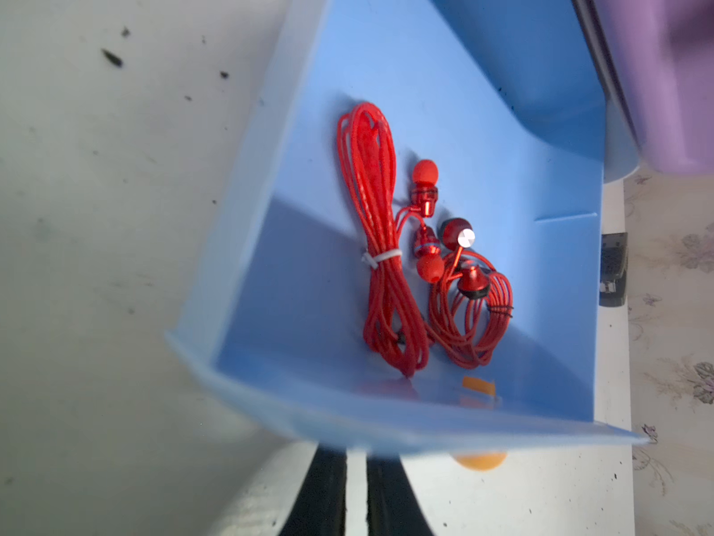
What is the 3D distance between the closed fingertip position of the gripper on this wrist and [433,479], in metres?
0.08

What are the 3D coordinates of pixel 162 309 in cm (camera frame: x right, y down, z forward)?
(-5.1, 1.0, 7.9)

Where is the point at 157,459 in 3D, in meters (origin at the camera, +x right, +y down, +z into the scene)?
(-0.051, 0.046, 0.077)

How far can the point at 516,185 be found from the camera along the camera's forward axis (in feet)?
0.61

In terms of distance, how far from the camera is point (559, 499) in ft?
0.84

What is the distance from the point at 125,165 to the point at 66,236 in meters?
0.02

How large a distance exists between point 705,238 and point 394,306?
0.74 meters

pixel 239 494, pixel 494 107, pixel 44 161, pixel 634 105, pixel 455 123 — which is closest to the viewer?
pixel 44 161

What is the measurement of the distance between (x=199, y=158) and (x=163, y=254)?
27mm

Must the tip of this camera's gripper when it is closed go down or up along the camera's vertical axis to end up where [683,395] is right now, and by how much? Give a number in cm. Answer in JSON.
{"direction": "down", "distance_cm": 15.0}

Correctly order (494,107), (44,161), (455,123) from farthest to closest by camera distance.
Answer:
(494,107) > (455,123) > (44,161)

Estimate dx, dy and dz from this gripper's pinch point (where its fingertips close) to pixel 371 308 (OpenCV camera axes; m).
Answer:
(0.005, -0.035, 0.019)

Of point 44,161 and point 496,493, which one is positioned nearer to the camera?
point 44,161

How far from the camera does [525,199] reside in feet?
0.60

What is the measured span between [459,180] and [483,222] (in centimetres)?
2.8

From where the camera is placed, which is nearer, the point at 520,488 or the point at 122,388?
the point at 122,388

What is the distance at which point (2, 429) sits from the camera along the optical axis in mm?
61

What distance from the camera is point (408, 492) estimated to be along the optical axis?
0.215 feet

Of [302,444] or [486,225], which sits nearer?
[302,444]

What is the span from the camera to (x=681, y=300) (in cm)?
53.3

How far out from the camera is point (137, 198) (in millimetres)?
76

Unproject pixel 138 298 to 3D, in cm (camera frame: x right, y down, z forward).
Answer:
(-5.5, 0.7, 7.6)

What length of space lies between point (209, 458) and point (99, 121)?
3.40 inches

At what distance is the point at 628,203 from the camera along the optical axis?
2.046 ft

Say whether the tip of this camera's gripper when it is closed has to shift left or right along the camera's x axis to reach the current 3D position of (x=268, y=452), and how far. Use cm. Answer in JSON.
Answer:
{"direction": "left", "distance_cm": 2.9}

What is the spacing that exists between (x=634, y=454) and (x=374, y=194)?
71.5 centimetres

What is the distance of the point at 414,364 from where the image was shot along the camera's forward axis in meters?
0.12
